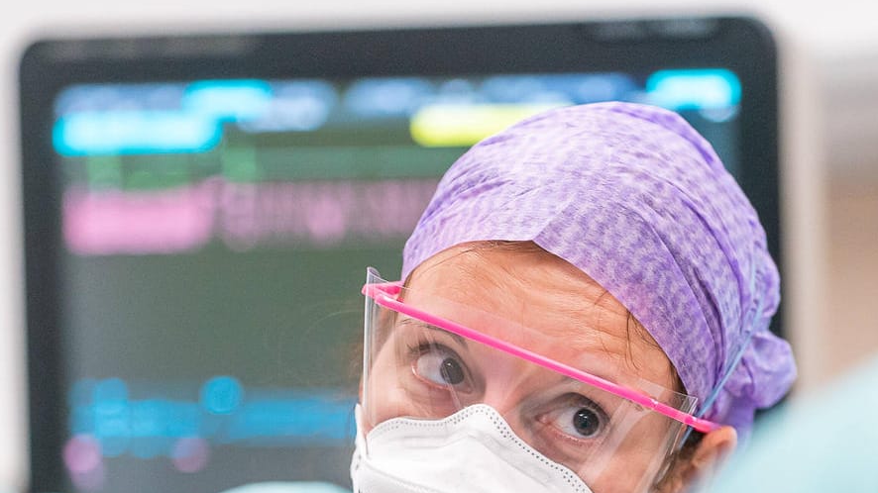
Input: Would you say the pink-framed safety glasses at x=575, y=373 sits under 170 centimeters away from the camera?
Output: yes
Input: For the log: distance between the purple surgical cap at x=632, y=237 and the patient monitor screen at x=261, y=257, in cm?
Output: 39.8
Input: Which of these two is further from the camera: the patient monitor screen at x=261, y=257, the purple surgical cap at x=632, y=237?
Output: patient monitor screen
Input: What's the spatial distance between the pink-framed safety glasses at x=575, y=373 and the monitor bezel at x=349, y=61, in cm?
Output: 39.6
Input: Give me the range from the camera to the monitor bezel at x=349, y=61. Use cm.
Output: 130.1
